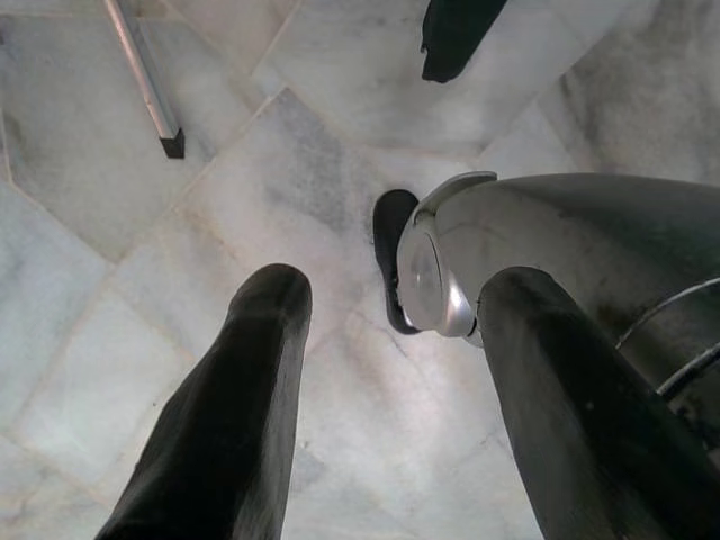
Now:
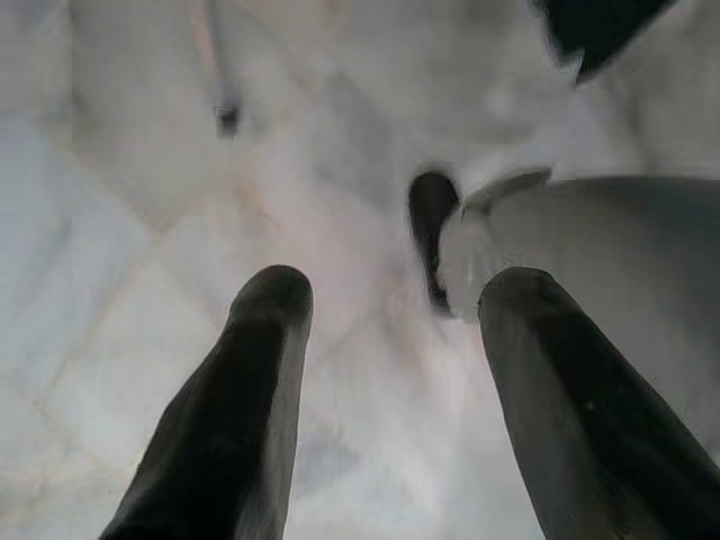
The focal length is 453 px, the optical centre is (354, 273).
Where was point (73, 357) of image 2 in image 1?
[39, 386]
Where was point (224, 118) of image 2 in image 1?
[168, 142]
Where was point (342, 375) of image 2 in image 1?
[306, 392]
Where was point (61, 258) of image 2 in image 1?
[15, 290]
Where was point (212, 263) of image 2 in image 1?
[169, 290]
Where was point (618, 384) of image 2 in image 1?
on the gripper
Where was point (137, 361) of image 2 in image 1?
[104, 387]
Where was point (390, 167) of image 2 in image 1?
[344, 185]
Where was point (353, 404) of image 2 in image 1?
[318, 418]
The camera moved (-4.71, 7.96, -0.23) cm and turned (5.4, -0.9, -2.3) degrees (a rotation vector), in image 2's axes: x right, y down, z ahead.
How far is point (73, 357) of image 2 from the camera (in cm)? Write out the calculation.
In image 1: (39, 386)
Lens distortion: small
With the camera's turn undone = (39, 386) rotated by (-5.4, 0.9, 2.3) degrees = (36, 418)
Disparity in y = 418 − 357 = 61 px
Pixels from centre = 418 − 273 = 145 px
Depth = (focal length × move down − pixels from centre × move ahead) / disparity = (453 × 7.96 − 145 × (-0.23)) / 61 = (3605.88 − (-33.35)) / 61 = 3639.23 / 61 = 59.7 cm
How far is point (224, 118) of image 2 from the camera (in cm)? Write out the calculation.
In image 1: (168, 142)
Lens distortion: small
With the camera's turn undone = (168, 142) rotated by (-5.4, 0.9, 2.3) degrees = (185, 181)
Disparity in y = 181 − 118 = 63 px
Pixels from centre = 181 − 273 = -92 px
Depth = (focal length × move down − pixels from centre × move ahead) / disparity = (453 × 7.96 − (-92) × (-0.23)) / 63 = (3605.88 − 21.16) / 63 = 3584.72 / 63 = 56.9 cm
